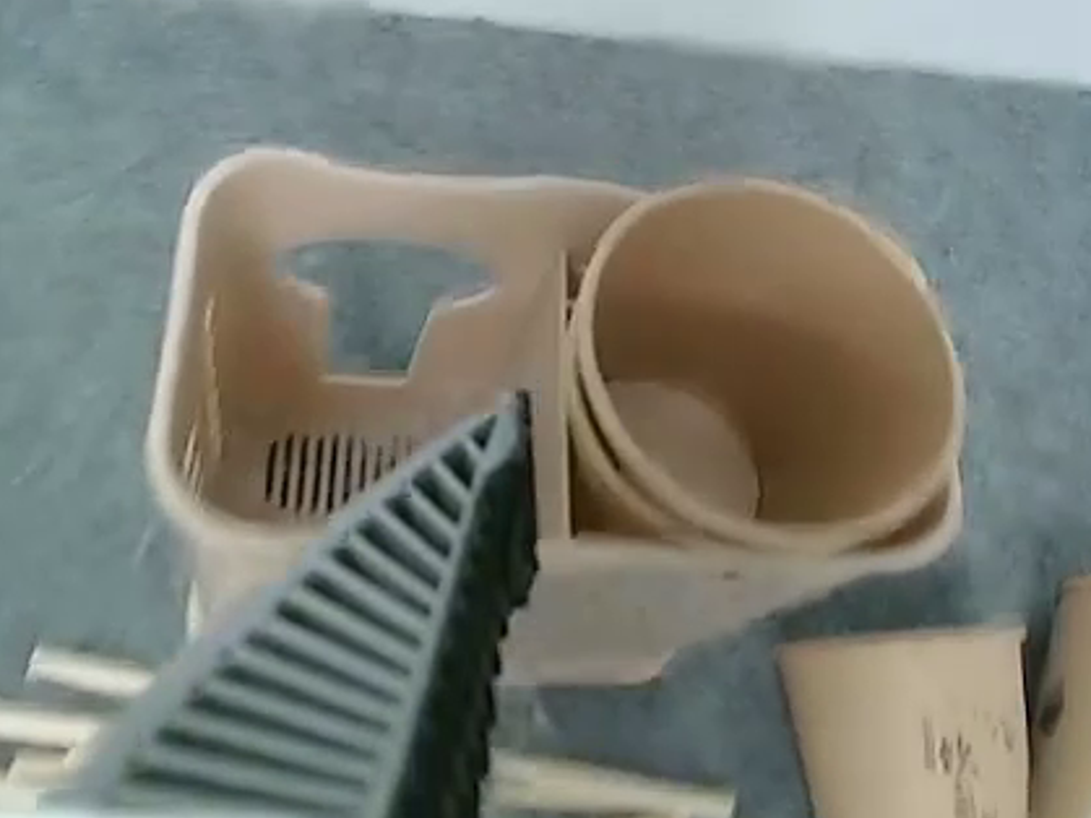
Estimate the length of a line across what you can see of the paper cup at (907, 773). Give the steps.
Real size ≈ 5.3 cm
Edge pixels: (808, 778), (1024, 769)
Size in the image = √((1024 - 808)² + (778 - 769)²) = 216 px
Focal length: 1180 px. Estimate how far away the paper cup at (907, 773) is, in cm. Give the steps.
Distance from the camera = focal length × real size / size in the image = 1180 × 5.3 / 216 = 29.0 cm
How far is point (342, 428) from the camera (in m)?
0.321
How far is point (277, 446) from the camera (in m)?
0.315
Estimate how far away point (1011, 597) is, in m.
0.377
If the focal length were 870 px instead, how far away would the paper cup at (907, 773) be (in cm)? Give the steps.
Distance from the camera = focal length × real size / size in the image = 870 × 5.3 / 216 = 21.3 cm
